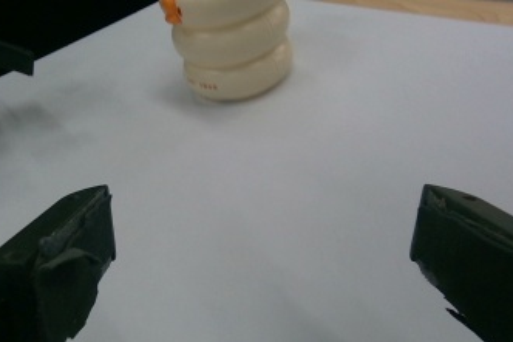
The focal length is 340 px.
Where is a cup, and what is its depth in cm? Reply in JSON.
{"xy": [235, 50], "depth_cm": 25.8}
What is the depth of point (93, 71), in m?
0.411
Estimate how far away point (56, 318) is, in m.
0.066
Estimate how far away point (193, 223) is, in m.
0.214
